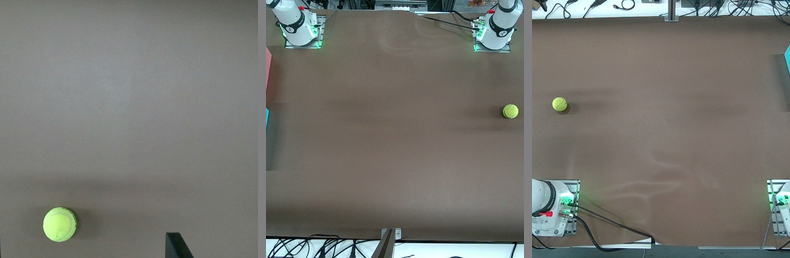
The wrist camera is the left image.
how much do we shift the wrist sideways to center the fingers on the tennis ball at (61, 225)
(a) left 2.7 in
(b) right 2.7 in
a

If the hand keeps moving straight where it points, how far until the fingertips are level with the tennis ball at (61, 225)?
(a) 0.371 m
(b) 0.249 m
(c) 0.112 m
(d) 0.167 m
a

